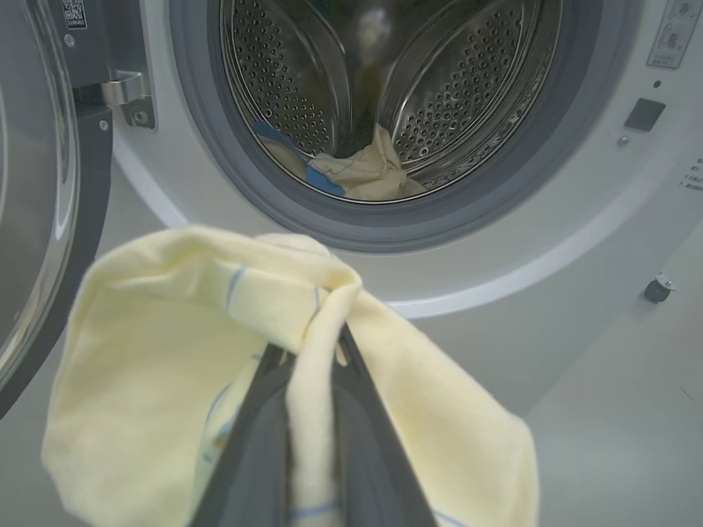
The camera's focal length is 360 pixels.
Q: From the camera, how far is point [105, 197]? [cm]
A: ~26.5 centimeters
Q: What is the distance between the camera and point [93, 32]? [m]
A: ~0.221 meters
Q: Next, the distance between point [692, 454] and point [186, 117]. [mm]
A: ~993 millimeters
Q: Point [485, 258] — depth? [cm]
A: ~35.8 centimeters
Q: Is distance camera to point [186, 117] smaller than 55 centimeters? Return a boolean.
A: true
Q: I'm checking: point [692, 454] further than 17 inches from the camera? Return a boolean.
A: true
